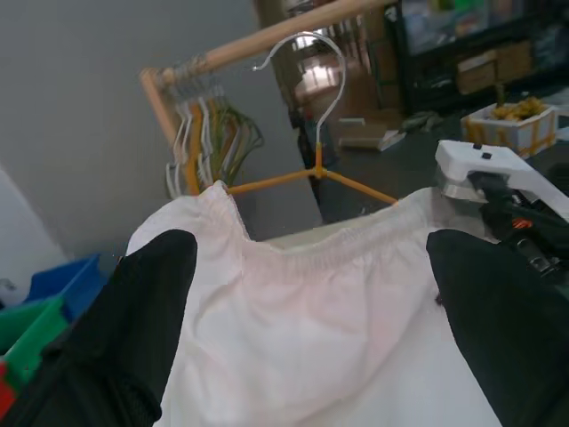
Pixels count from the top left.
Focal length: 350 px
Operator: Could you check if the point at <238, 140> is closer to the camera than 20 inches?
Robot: no
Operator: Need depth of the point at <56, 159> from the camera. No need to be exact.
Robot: 31 inches
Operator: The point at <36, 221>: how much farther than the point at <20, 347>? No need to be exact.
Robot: 13 inches
